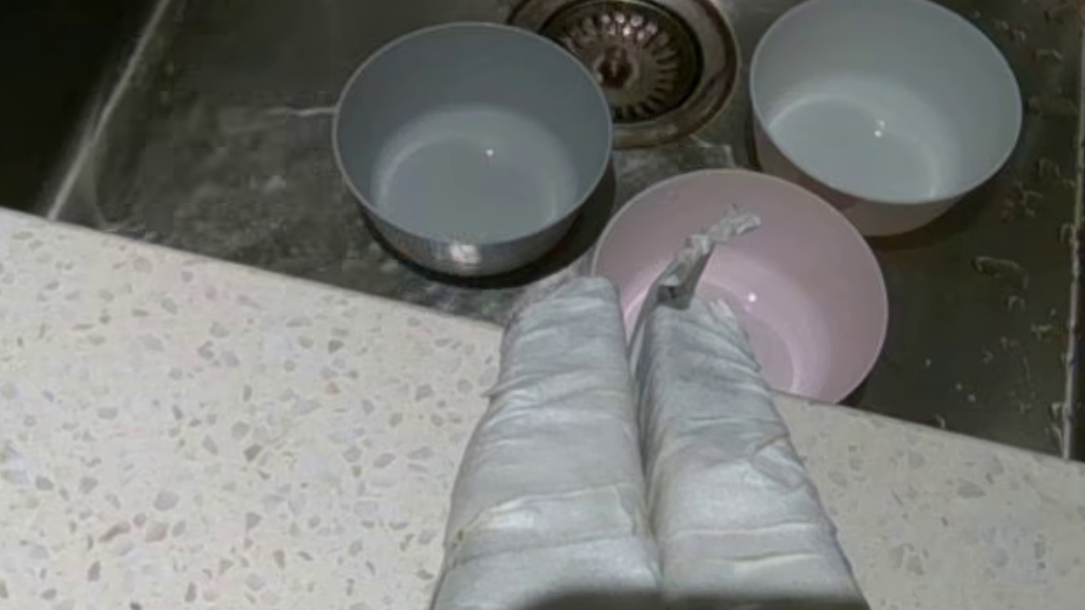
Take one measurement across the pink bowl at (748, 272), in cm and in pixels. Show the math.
Physical size ≈ 12.8 cm
Edge pixels: (614, 218), (885, 327)
Size in the image = √((885 - 614)² + (327 - 218)²) = 292 px
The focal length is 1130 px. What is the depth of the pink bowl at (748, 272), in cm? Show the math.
Distance from the camera = focal length · physical size / size in the image = 1130 · 12.8 / 292 = 49.5 cm
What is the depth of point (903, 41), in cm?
56.5
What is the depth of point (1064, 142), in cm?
55.7
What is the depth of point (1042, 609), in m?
0.221
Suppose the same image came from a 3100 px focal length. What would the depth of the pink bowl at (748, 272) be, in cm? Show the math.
Distance from the camera = focal length · physical size / size in the image = 3100 · 12.8 / 292 = 135.9 cm
